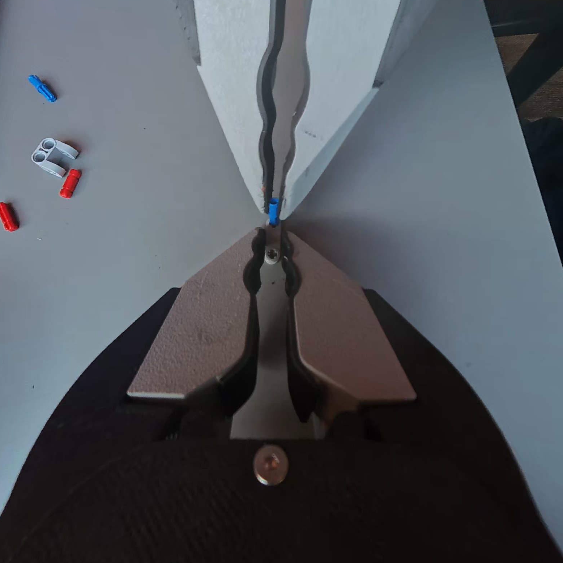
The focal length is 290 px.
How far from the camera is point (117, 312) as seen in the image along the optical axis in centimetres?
14.0

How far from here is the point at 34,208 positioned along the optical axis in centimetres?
14.4

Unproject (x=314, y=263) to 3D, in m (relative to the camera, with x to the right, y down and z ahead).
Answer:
(0.012, -0.008, 0.107)

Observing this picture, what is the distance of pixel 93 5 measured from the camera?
16.4 cm

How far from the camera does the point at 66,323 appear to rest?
13.7 centimetres

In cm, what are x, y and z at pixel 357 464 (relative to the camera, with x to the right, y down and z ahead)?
(1.3, 3.1, 5.3)

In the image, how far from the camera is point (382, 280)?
0.155 metres

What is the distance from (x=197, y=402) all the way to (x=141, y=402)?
0.012 metres

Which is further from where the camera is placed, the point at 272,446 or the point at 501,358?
the point at 501,358

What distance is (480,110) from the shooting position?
176mm

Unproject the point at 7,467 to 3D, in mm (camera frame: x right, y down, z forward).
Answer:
(-117, 78, 127)

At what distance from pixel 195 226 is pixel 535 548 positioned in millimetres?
149

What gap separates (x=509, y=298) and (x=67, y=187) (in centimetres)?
23.8

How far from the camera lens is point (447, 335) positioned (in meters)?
0.153

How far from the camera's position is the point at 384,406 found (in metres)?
0.066

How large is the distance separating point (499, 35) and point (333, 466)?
1.149 ft

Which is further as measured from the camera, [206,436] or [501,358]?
[501,358]

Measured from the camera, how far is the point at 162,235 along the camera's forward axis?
0.148 metres

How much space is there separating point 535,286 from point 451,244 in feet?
0.161

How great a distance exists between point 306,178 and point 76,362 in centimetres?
13.3
